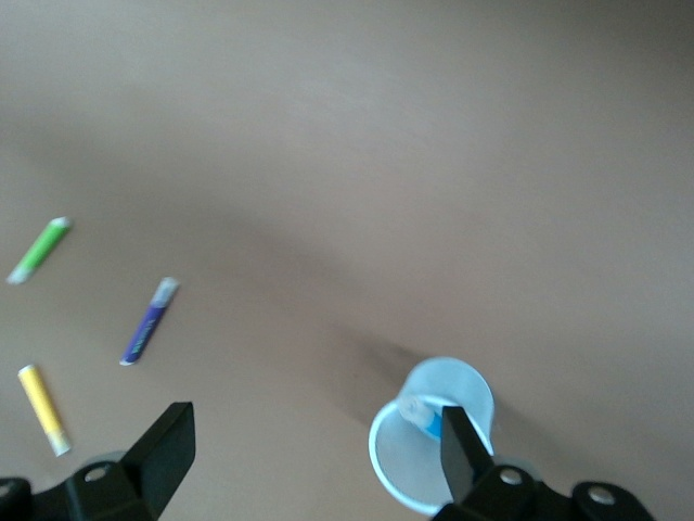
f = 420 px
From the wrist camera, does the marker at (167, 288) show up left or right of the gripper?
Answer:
left
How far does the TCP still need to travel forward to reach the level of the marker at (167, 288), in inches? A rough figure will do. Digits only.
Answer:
13
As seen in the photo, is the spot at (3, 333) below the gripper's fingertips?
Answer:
no
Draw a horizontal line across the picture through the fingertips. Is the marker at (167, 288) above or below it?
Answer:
above
